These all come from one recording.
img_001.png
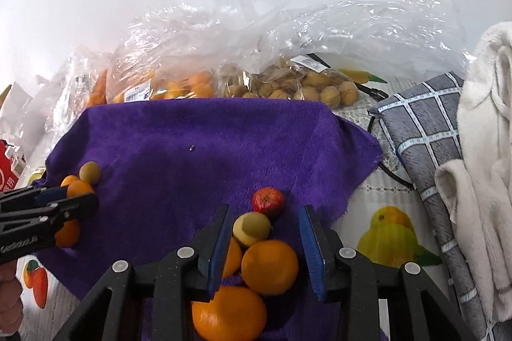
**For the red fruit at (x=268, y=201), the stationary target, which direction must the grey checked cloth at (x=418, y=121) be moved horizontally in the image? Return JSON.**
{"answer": "left"}

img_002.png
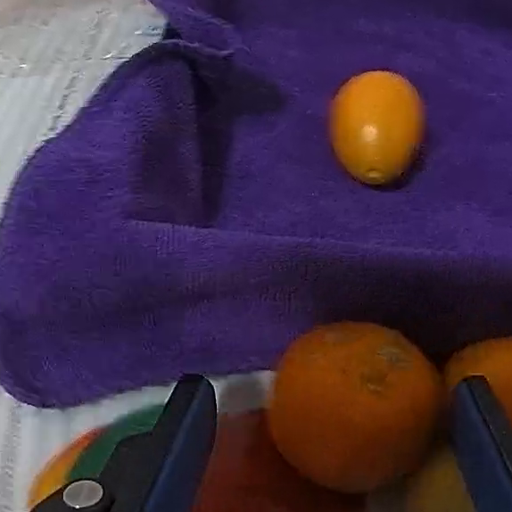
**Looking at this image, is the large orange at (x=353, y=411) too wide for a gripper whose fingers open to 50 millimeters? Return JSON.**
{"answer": false}

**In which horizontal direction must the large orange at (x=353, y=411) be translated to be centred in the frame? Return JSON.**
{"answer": "left"}

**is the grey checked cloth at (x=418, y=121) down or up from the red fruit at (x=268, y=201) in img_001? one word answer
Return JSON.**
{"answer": "up"}

